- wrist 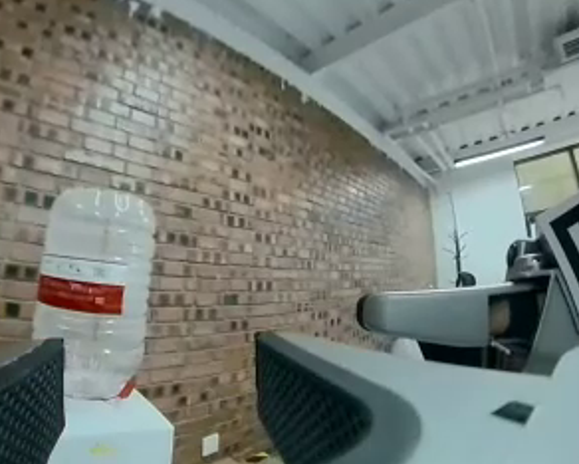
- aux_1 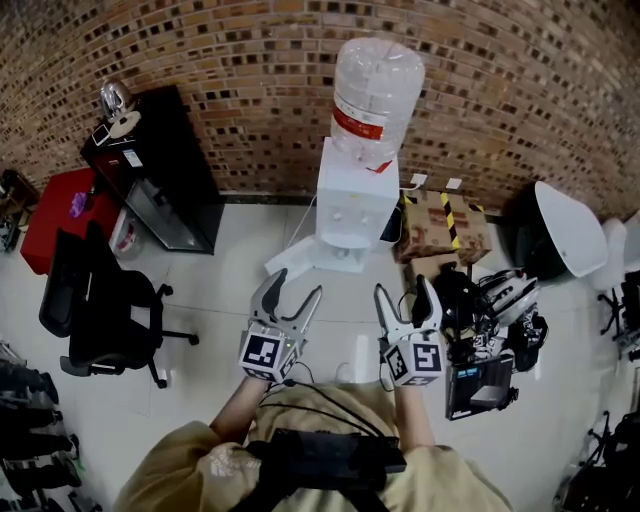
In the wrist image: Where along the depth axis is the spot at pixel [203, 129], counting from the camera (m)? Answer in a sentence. That's 1.31 m.
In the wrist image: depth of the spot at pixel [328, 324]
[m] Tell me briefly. About 2.05 m.
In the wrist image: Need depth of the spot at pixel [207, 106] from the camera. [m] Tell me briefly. Depth: 1.35 m.
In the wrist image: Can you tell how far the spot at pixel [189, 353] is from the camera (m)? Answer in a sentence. It's roughly 1.16 m from the lens.
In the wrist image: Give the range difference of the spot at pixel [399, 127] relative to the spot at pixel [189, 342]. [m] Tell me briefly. Roughly 2.26 m farther from the camera.
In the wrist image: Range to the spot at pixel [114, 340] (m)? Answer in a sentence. It's 0.49 m away.
